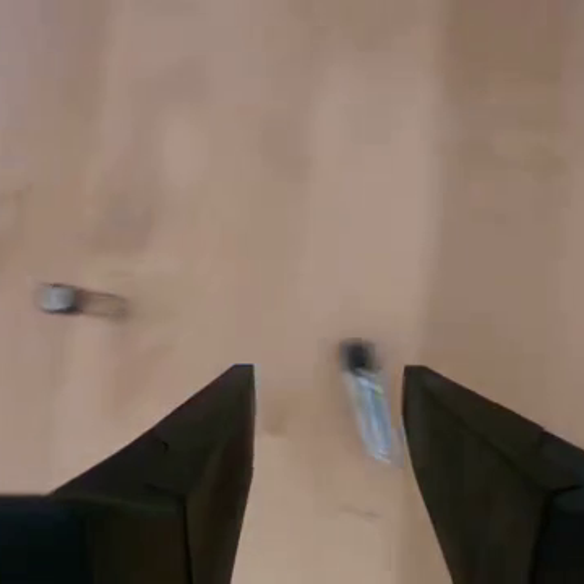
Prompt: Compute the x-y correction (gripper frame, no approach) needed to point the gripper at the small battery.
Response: right 0.016 m, down 0.043 m

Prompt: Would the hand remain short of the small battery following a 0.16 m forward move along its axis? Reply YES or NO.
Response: NO

